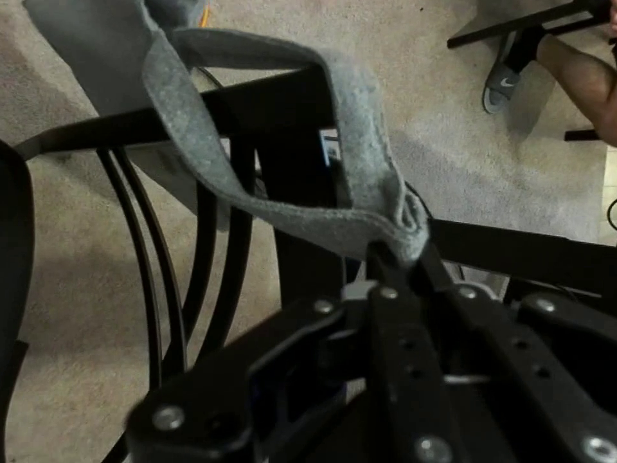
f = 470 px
The grey cloth handle seen at <362, 136> has a depth from the camera of 0.17 m.
Seen from the camera, of pixel <47, 417> and pixel <400, 62> the further one is pixel <400, 62>.
Seen from the camera, pixel <524, 222> lies at a depth of 1.70 m.
Pixel <374, 43> appears at a camera distance of 1.27 m.
The distance between the camera and pixel <321, 343> comes out to 0.12 m.
Pixel <400, 145> and the grey cloth handle seen at <362, 136> are 1.23 m apart.
The segment joining pixel <374, 43> and pixel <609, 51> has a length of 0.80 m.
